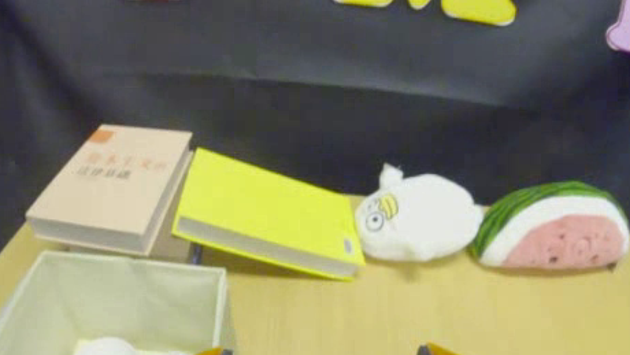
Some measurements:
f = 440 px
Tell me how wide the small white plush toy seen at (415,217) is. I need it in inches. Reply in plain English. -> The span of the small white plush toy seen at (415,217) from edge to edge is 7.1 in.
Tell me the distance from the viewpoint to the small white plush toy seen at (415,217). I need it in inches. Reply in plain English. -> Seen from the camera, the small white plush toy seen at (415,217) lies at a depth of 23.7 in.
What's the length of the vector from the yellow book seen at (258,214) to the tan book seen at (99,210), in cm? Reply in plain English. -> The direct distance between the yellow book seen at (258,214) and the tan book seen at (99,210) works out to 20.4 cm.
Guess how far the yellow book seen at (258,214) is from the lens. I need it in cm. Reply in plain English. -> The depth of the yellow book seen at (258,214) is 56.5 cm.
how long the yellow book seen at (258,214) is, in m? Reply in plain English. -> The estimated length of the yellow book seen at (258,214) is 0.257 m.
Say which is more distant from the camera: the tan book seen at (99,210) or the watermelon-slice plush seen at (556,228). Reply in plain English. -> Of the tan book seen at (99,210) and the watermelon-slice plush seen at (556,228), the one sitting further away is the watermelon-slice plush.
